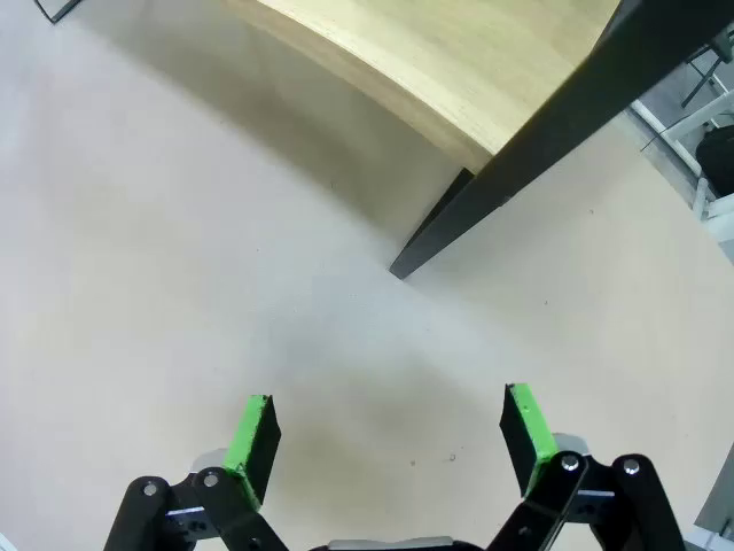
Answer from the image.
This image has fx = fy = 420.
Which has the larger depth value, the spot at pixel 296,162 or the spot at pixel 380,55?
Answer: The spot at pixel 296,162
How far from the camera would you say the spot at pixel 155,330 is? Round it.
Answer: 0.24 m
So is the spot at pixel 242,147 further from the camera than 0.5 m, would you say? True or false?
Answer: False
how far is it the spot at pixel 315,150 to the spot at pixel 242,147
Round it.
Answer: 0.05 m
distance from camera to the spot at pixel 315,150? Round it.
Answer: 0.27 m
